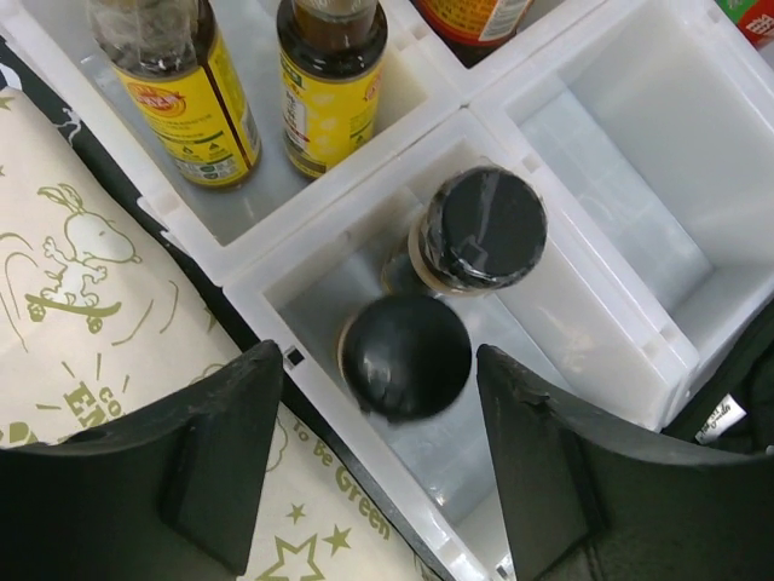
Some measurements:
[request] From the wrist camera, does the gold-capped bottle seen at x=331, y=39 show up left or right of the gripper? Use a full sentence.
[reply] The lateral correction needed for the gold-capped bottle seen at x=331, y=39 is to the left.
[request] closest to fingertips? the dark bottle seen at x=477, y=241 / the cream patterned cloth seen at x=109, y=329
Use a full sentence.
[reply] Of the dark bottle seen at x=477, y=241 and the cream patterned cloth seen at x=109, y=329, the one the claw is nearest to is the dark bottle.
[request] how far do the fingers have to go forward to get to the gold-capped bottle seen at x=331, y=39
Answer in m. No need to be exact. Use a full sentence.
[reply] Along the gripper's pointing direction, the gold-capped bottle seen at x=331, y=39 lies ahead of the fingertips by 0.07 m.
